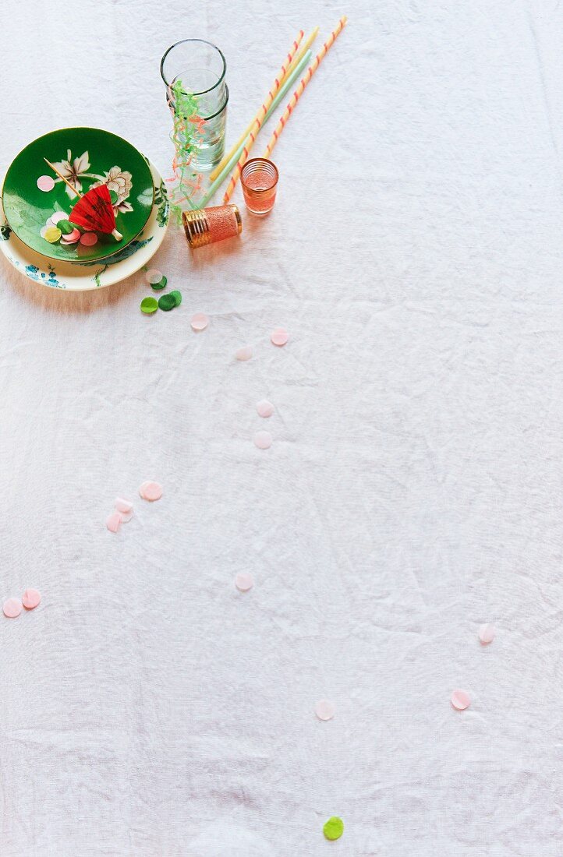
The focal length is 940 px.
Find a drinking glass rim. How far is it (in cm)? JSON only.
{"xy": [201, 43], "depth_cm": 90.6}
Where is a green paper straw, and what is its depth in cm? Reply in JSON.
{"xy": [267, 114], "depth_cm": 94.0}
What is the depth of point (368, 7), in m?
0.973
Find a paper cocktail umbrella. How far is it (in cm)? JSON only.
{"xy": [92, 208], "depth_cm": 87.1}
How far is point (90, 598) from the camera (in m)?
0.857
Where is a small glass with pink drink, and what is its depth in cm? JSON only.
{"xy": [259, 185], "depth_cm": 91.4}
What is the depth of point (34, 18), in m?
0.956
